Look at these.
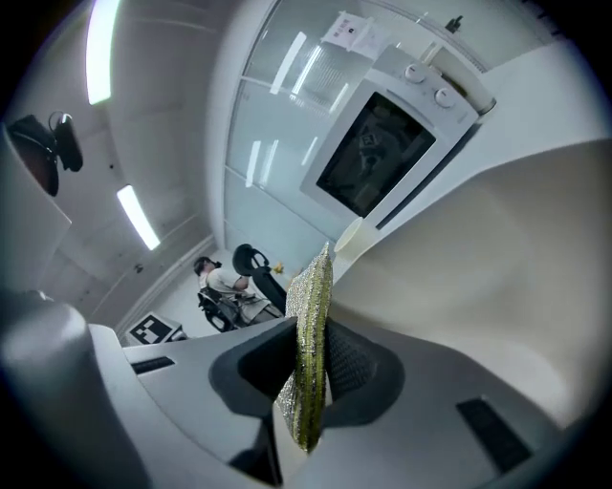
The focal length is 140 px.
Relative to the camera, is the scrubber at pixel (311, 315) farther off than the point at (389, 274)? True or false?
False.

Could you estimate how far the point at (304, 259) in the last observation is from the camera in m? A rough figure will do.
~2.15 metres.

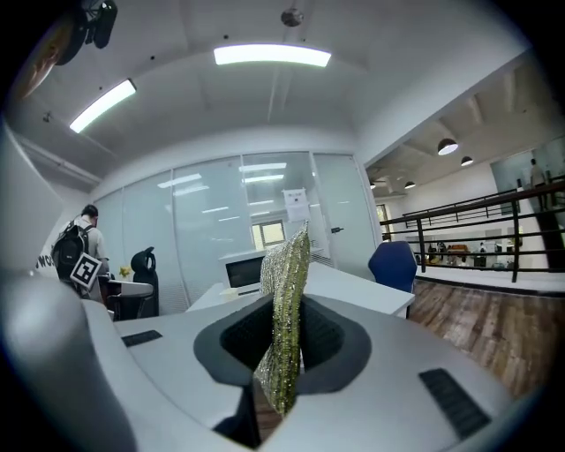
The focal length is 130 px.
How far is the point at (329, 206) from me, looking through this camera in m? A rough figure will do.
~2.01 metres.

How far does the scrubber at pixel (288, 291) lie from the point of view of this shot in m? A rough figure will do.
~0.09 metres.

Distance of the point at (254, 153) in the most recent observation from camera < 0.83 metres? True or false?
False.

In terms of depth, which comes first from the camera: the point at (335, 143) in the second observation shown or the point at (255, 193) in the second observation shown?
The point at (255, 193) in the second observation shown.

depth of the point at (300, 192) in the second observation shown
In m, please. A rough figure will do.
~1.95 metres.

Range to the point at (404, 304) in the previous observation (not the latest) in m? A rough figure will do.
~0.13 metres.

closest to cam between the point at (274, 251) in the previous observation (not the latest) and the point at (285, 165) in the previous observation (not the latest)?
The point at (285, 165) in the previous observation (not the latest).

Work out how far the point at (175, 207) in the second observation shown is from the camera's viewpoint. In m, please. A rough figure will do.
~1.59 metres.

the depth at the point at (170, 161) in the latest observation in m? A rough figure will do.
~1.62 metres.

